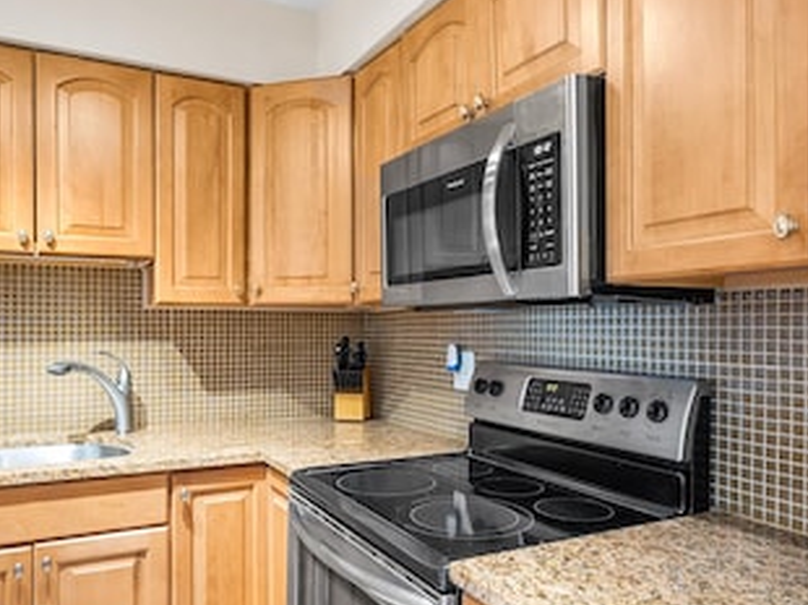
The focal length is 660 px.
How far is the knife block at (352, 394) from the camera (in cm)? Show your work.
Opposite edges: (352, 369), (352, 422)
True size ~ 20.7 cm
Size in the image = 422 - 369 = 53 px
Distance = focal length * true size / size in the image = 660 * 20.7 / 53 = 257.8 cm
